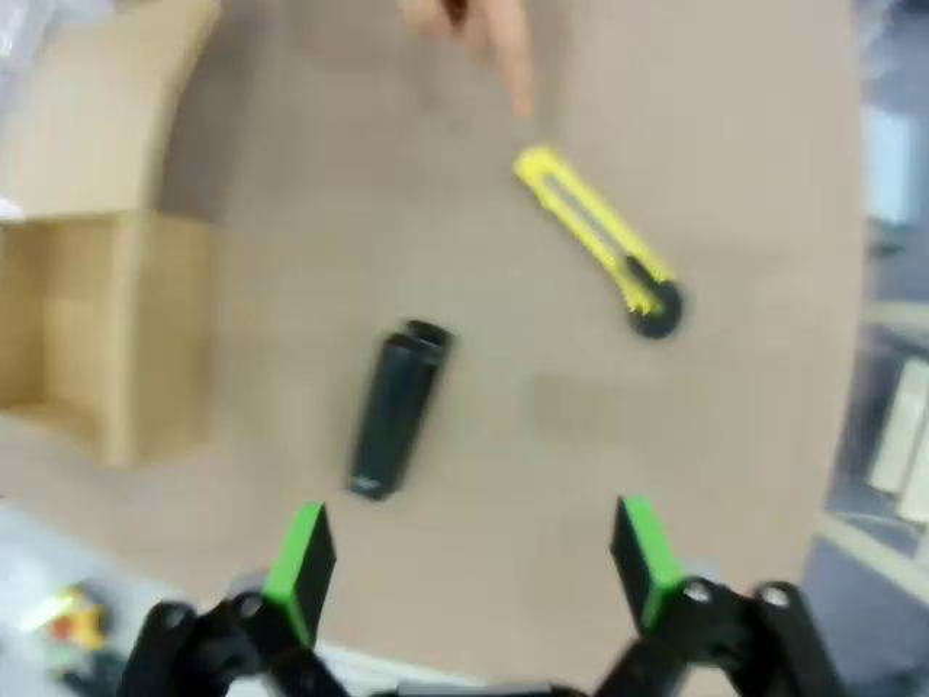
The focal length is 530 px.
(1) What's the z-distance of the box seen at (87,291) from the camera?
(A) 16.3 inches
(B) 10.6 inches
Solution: A
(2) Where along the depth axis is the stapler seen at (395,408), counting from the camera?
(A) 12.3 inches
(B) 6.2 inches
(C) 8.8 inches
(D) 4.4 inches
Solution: A
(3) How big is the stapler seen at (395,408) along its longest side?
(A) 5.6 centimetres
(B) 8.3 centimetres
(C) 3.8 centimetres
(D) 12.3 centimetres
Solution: D
